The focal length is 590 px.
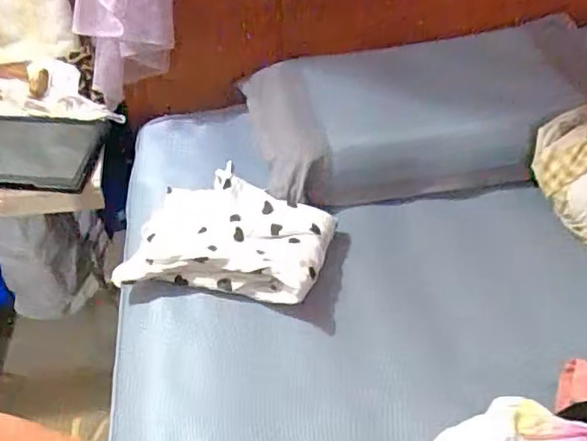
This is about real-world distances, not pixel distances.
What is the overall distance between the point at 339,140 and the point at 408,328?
0.453m

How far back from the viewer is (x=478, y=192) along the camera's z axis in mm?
1066

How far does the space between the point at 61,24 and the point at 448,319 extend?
0.982 metres

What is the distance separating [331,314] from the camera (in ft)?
2.788

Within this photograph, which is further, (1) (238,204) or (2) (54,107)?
(2) (54,107)

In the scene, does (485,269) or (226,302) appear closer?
(226,302)

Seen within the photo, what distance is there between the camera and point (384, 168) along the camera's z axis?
1066mm

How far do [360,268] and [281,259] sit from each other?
15.5cm

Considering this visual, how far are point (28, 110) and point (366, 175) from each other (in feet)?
2.350

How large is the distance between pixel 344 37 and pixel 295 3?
5.04 inches

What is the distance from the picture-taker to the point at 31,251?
3.773 ft

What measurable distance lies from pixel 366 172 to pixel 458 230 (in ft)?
0.596

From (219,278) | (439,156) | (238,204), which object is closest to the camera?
(219,278)

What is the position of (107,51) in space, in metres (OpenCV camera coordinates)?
(-0.379, -0.344, 1.180)

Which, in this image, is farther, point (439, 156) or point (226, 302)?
point (439, 156)

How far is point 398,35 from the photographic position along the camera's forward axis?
4.114 ft

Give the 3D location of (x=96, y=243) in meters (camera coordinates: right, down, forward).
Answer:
(-0.479, 0.056, 1.394)

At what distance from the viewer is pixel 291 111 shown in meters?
1.228

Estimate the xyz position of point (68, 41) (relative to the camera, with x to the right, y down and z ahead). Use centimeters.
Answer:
(-48.6, -38.6, 124.4)

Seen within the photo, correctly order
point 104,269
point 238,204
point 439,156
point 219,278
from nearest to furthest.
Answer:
point 219,278 → point 238,204 → point 439,156 → point 104,269

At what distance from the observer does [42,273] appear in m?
1.194

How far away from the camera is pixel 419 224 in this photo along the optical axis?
104.5 centimetres

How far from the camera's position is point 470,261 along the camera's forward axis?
3.292 ft
